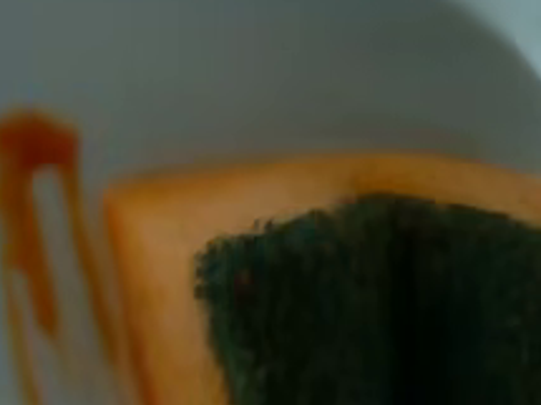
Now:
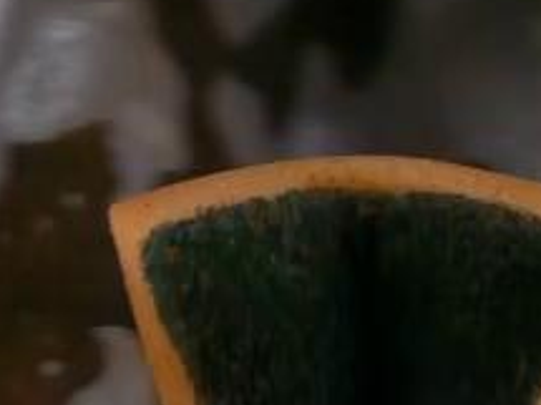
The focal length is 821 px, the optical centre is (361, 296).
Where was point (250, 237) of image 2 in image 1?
moved
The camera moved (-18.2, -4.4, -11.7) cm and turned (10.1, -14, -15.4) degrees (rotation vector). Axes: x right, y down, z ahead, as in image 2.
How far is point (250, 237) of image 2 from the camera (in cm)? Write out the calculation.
Match in image 1: it moved, so can't triangulate
Depth by eye ~ 9.1 cm
